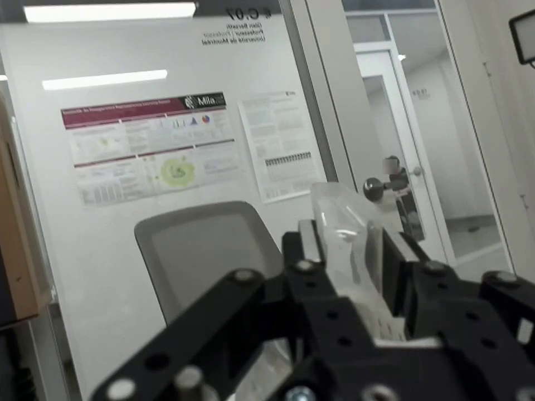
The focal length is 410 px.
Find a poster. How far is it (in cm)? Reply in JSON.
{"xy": [152, 146], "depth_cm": 205.3}
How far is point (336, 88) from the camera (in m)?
1.55
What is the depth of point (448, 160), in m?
2.69
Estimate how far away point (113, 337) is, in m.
1.95
